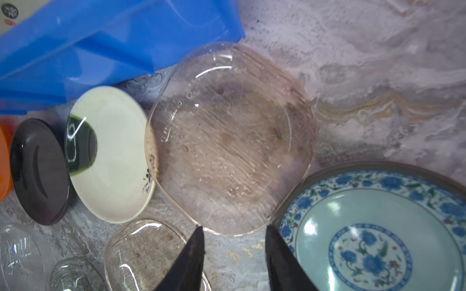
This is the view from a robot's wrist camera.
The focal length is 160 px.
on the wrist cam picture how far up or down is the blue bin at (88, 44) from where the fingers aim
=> 9.4 centimetres up.
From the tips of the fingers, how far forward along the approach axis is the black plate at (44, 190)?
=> 13.4 centimetres.
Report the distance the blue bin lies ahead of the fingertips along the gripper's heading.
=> 6.0 centimetres.
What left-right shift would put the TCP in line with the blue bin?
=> Around 9.7 centimetres left.
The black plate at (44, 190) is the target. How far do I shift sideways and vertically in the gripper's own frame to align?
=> It's 30.0 centimetres left and 9.0 centimetres down in the gripper's frame.
